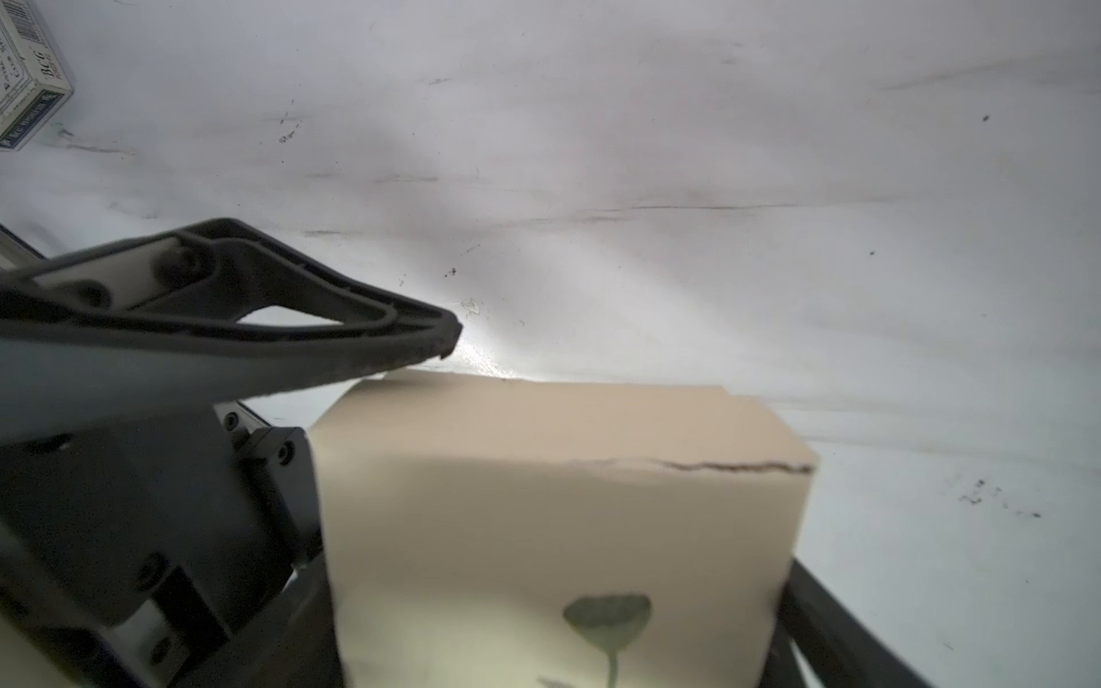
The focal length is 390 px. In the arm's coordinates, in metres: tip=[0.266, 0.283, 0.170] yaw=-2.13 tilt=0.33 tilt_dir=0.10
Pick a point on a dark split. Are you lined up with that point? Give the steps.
Dark split: pixel (732, 465)
Where the gripper would land: (541, 550)
Error right in the image ≈ 0.036 m
Error up in the image ≈ 0.035 m
Image right, in the arm's axes = (cos(yaw), sin(yaw)) = (cos(-2.13), sin(-2.13)) = (-0.531, -0.848)
Image up, in the arm's axes = (-sin(yaw), cos(yaw)) = (0.848, -0.531)
Move = error right × image right + error up × image up = 0.036 × (-0.531, -0.848) + 0.035 × (0.848, -0.531) = (0.011, -0.049) m
Target = tip + move = (0.266, 0.283) + (0.011, -0.049) = (0.277, 0.234) m
Length of the move = √(0.011² + (-0.049)²) = 0.050 m
Lined up (within 0.02 m)? 0.050 ≥ 0.02, so no
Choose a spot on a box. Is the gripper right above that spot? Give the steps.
Box: pixel (566, 523)
Where the gripper would land: (541, 550)
Error right in the image ≈ 0.008 m
Error up in the image ≈ 0.024 m
Image right, in the arm's axes = (cos(yaw), sin(yaw)) = (cos(-2.13), sin(-2.13)) = (-0.531, -0.848)
Image up, in the arm's axes = (-sin(yaw), cos(yaw)) = (0.848, -0.531)
Move = error right × image right + error up × image up = 0.008 × (-0.531, -0.848) + 0.024 × (0.848, -0.531) = (0.016, -0.020) m
Target = tip + move = (0.266, 0.283) + (0.016, -0.020) = (0.282, 0.263) m
Length of the move = √(0.016² + (-0.020)²) = 0.026 m
Lined up (within 0.02 m)? 0.026 ≥ 0.02, so no
